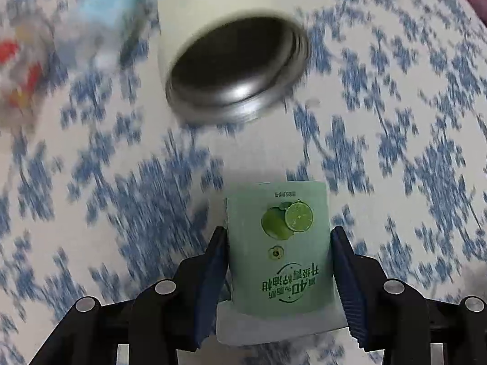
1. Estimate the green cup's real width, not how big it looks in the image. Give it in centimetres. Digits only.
4.0
